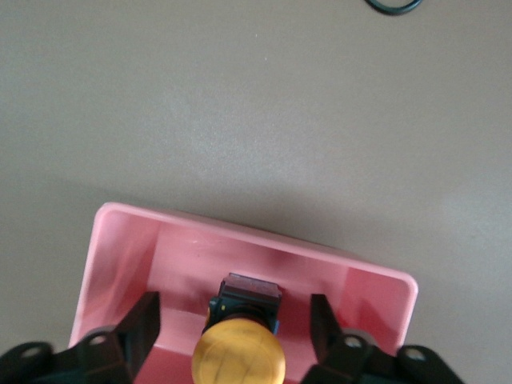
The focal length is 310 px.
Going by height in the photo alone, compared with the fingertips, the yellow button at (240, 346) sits lower.
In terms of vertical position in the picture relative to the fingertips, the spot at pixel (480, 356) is further down.
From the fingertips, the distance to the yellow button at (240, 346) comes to 4.1 cm.
